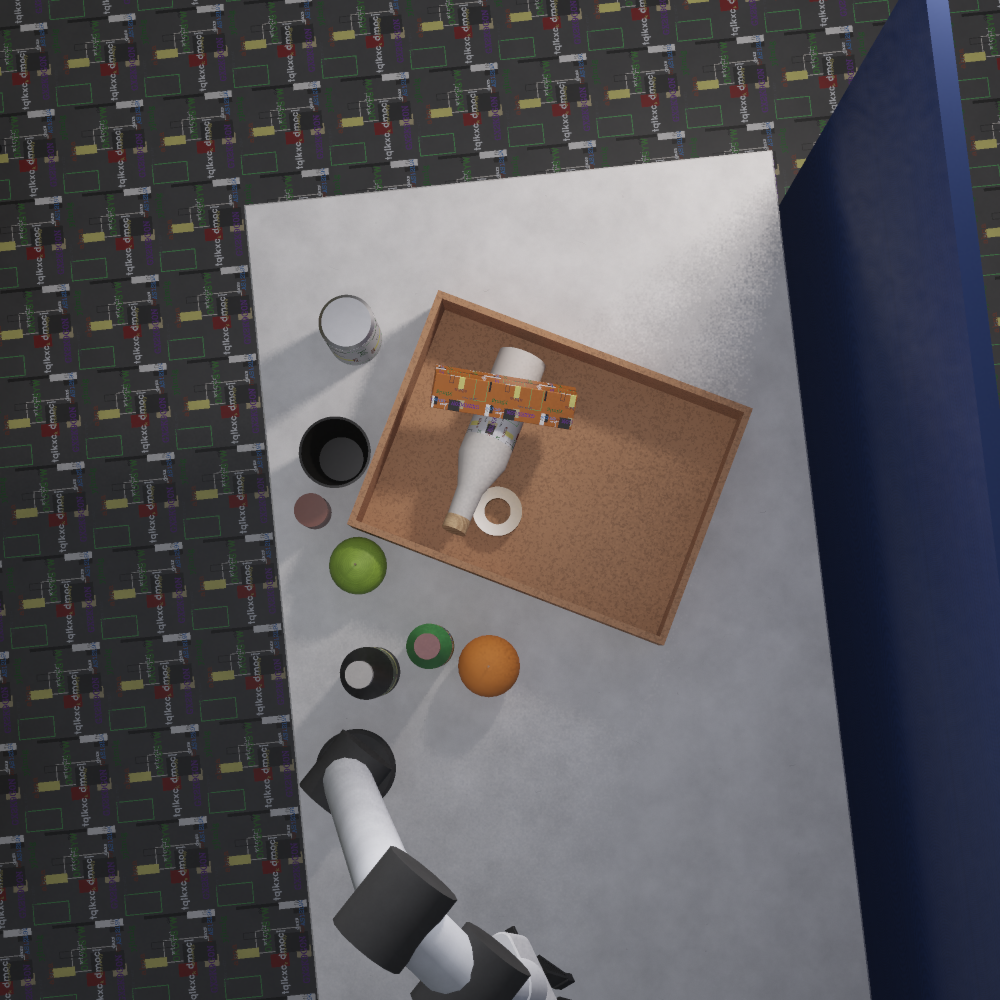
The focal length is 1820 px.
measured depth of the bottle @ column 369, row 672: 2.0 m
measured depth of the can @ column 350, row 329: 2.1 m
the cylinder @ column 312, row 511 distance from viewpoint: 2.2 m
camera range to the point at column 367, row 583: 2.2 m
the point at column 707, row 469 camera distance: 2.2 m
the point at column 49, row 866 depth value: 3.1 m
